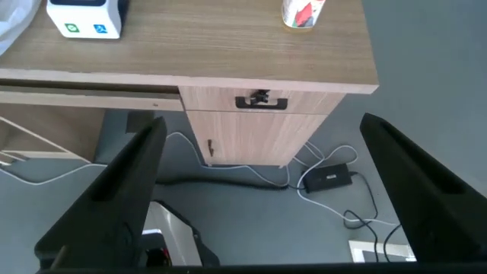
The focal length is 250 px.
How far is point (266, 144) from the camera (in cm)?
74.6
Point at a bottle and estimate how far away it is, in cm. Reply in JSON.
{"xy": [301, 11], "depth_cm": 40.7}
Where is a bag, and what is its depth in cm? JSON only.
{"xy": [16, 26], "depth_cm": 40.0}
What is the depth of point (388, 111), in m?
1.270
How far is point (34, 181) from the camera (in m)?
1.026
